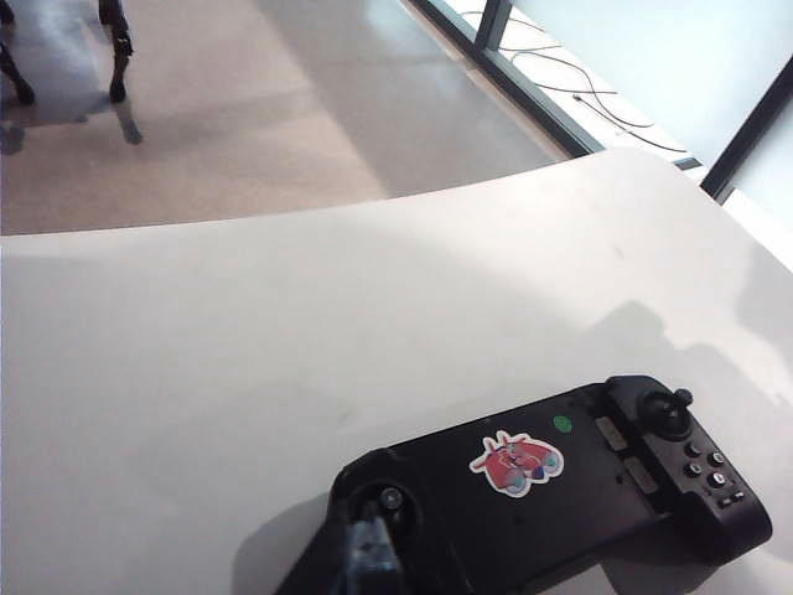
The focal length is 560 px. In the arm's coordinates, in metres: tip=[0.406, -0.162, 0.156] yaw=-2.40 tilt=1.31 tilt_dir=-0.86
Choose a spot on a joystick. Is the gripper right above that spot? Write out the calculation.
Joystick: pixel (390, 500)
Spot straight below the gripper: below the picture
Error right in the picture ≈ 0.022 m
Error up in the picture ≈ 0.077 m
Picture right, in the arm's axes = (cos(yaw), sin(yaw)) = (cos(-2.40), sin(-2.40)) = (-0.737, -0.675)
Picture up, in the arm's axes = (-sin(yaw), cos(yaw)) = (0.675, -0.737)
Move = error right × picture right + error up × picture up = 0.022 × (-0.737, -0.675) + 0.077 × (0.675, -0.737) = (0.036, -0.072) m
Goal = tip + move = (0.406, -0.162) + (0.036, -0.072) = (0.442, -0.234) m
Length of the move = √(0.036² + (-0.072)²) = 0.080 m
Lined up (within 0.02 m)? 0.080 ≥ 0.02, so no
